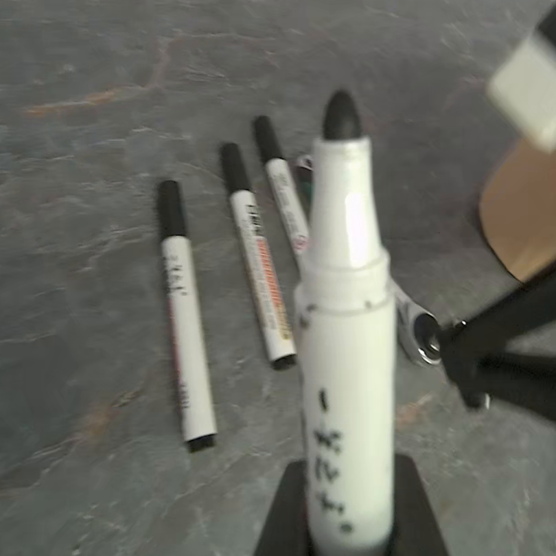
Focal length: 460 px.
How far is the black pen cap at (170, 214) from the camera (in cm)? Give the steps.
Actual size ≈ 3.3 cm
Edge pixels: (166, 180), (174, 236)
Size in pixels = √((174 − 166)² + (236 − 180)²) = 57 px
Distance from the camera = focal length × actual size ÷ size in pixels = 460 × 3.3 ÷ 57 = 26.6 cm
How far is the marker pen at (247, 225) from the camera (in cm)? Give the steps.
Actual size ≈ 13.7 cm
Edge pixels: (226, 143), (285, 367)
Size in pixels = √((285 − 226)² + (367 − 143)²) = 232 px
Distance from the camera = focal length × actual size ÷ size in pixels = 460 × 13.7 ÷ 232 = 27.2 cm
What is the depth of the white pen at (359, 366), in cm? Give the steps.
Actual size ≈ 1.2 cm
Edge pixels: (302, 370), (394, 365)
Size in pixels = √((394 − 302)² + (370 − 365)²) = 92 px
Distance from the camera = focal length × actual size ÷ size in pixels = 460 × 1.2 ÷ 92 = 6.0 cm
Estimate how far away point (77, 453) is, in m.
0.204
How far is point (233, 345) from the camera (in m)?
0.254
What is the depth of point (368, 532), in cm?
6.2
